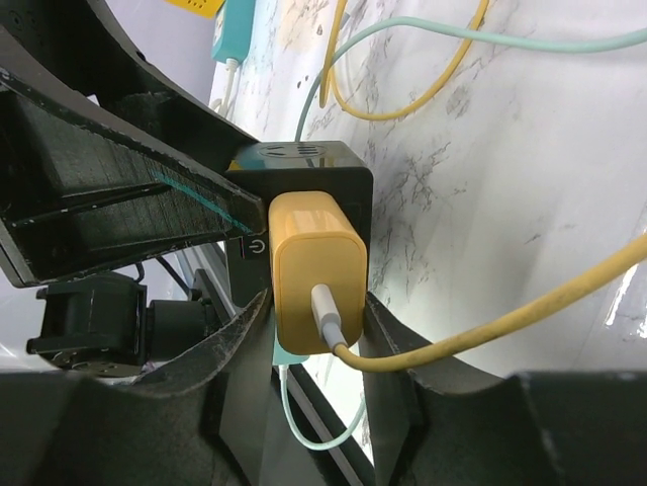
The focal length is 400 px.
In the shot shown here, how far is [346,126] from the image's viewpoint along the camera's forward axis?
0.24 metres

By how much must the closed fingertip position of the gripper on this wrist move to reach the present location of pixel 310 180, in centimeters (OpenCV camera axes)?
(-0.2, -4.5, 0.1)

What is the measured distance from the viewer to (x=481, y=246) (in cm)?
14.6

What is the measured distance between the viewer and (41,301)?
339mm

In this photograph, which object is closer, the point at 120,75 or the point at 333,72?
the point at 120,75

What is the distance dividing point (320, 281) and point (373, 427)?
0.04m

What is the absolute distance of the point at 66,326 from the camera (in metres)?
0.33

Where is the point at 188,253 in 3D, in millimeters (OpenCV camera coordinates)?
(-199, 14, 590)

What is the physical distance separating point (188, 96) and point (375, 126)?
96 millimetres

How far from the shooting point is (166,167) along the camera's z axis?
13.0 centimetres

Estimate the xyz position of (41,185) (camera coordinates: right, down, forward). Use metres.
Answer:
(-0.092, -0.019, 0.129)

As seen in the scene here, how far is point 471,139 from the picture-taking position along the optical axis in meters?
0.16

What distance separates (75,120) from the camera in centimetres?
11.6

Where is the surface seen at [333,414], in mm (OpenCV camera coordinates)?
(7, 97, 223)

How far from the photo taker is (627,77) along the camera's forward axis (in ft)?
0.36

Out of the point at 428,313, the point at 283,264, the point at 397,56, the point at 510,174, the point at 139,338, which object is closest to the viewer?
the point at 283,264

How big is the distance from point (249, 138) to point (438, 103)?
8.9 cm

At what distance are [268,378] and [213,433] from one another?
0.194 ft

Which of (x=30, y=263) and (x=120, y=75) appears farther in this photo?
(x=120, y=75)

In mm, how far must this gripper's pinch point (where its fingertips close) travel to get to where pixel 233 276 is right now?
35

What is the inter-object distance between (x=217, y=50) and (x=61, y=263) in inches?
14.91

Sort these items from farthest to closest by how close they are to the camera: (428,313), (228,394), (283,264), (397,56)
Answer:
1. (397,56)
2. (428,313)
3. (283,264)
4. (228,394)

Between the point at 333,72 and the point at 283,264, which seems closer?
the point at 283,264

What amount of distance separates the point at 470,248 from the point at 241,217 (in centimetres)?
8.7

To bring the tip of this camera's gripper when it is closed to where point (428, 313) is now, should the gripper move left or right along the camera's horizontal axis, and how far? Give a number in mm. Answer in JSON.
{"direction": "right", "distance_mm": 47}

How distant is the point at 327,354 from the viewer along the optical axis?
0.23 m

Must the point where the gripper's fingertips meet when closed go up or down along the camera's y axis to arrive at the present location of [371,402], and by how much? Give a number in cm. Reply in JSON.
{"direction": "down", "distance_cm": 2.4}
